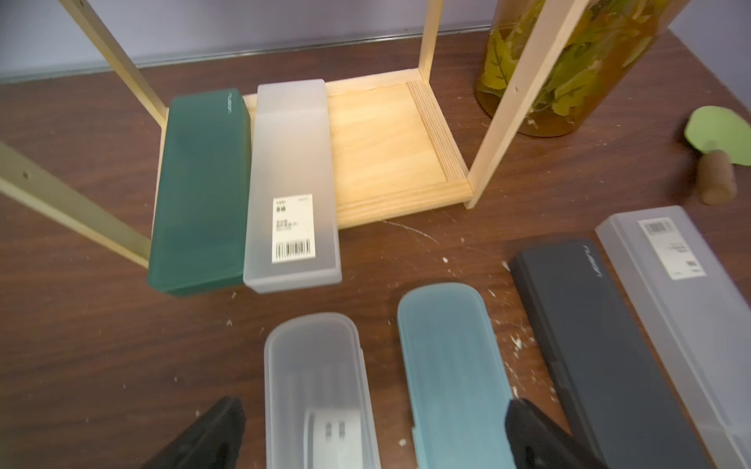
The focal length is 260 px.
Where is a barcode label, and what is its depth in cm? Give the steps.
Pixel: (293, 228)
Edge pixels: (271, 229), (314, 227)
Size in pixels = √((314 − 271)² + (229 − 227)²) = 43 px
Actual size ≈ 3.3 cm
Distance = focal length × actual size ÷ size in pixels = 260 × 3.3 ÷ 43 = 20.0 cm
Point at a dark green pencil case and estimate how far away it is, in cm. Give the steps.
Pixel: (199, 190)
Edge pixels: (158, 189), (248, 195)
Size in pixels = √((248 − 158)² + (195 − 189)²) = 90 px
Actual size ≈ 7.7 cm
Distance = focal length × actual size ÷ size in pixels = 260 × 7.7 ÷ 90 = 22.2 cm
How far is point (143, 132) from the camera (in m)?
0.31
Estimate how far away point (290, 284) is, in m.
0.20
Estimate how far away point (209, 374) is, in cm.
20.9
